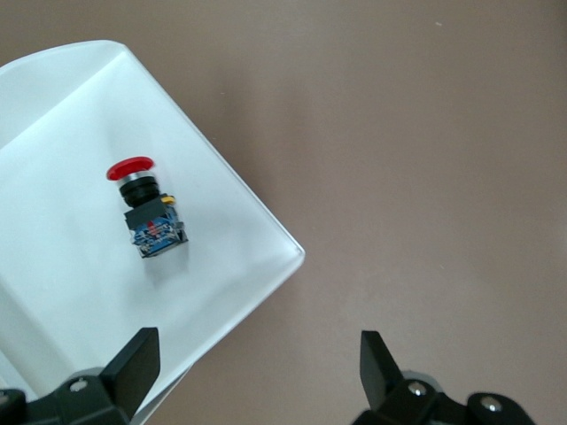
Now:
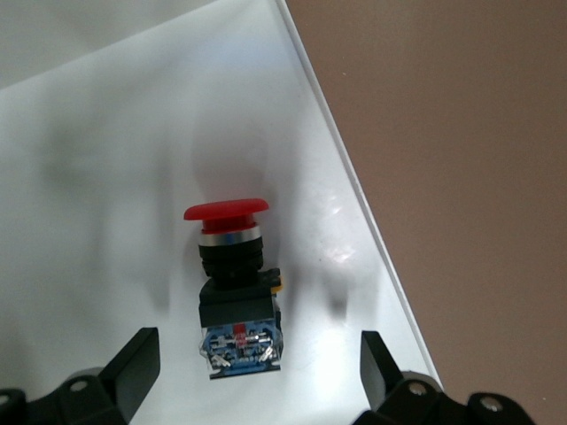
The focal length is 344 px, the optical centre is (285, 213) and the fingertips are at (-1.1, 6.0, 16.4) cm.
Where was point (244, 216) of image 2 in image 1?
[139, 166]
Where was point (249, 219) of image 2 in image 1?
[142, 166]
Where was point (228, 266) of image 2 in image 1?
[135, 192]
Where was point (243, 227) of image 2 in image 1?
[138, 170]
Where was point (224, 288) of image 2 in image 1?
[137, 205]
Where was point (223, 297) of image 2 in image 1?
[137, 210]
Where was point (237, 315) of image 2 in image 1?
[147, 216]
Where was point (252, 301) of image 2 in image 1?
[153, 206]
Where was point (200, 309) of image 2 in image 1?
[126, 220]
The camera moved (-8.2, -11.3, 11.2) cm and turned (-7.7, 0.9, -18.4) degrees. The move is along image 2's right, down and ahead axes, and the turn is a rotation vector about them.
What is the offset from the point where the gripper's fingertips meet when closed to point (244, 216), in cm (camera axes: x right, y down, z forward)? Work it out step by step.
Same point in image 1: (139, 166)
Lens distortion: small
Without the rotation = (139, 166) rotated by (7.7, -0.9, 18.4) degrees = (158, 71)
Parallax in y = 71 − 216 = -145 px
Pixels from centre = 71 − 213 = -142 px
Depth = (focal length × move down − pixels from centre × move ahead) / parallax = (344 × (-11.3) − (-142) × 11.2) / (-145) = (-3887.2 − (-1590.4)) / (-145) = -2296.8 / (-145) = 15.8 cm
Right of the camera = (x − centre x) × depth / focal length = (244 − 285) × 15.8 / 344 = -1.9 cm
Down from the camera = (y − centre y) × depth / focal length = (216 − 213) × 15.8 / 344 = 0.1 cm
From the fingertips = (right, down, depth) − fingertips = (-1.9, 0.1, 15.8) − (-1.1, 6.0, 16.4) = (-0.8, -5.9, -0.6) cm
If I closed now, would that point be between the fingertips? no
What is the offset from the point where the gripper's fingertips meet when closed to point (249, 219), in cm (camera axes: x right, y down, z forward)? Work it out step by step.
Same point in image 1: (142, 166)
Lens distortion: small
Without the rotation = (142, 166) rotated by (7.7, -0.9, 18.4) degrees = (161, 72)
Parallax in y = 72 − 219 = -147 px
Pixels from centre = 72 − 213 = -141 px
Depth = (focal length × move down − pixels from centre × move ahead) / parallax = (344 × (-11.3) − (-141) × 11.2) / (-147) = (-3887.2 − (-1579.2)) / (-147) = -2308 / (-147) = 15.7 cm
Right of the camera = (x − centre x) × depth / focal length = (249 − 285) × 15.7 / 344 = -1.6 cm
Down from the camera = (y − centre y) × depth / focal length = (219 − 213) × 15.7 / 344 = 0.3 cm
From the fingertips = (right, down, depth) − fingertips = (-1.6, 0.3, 15.7) − (-1.1, 6.0, 16.4) = (-0.5, -5.7, -0.7) cm
If I closed now, would that point be between the fingertips? no
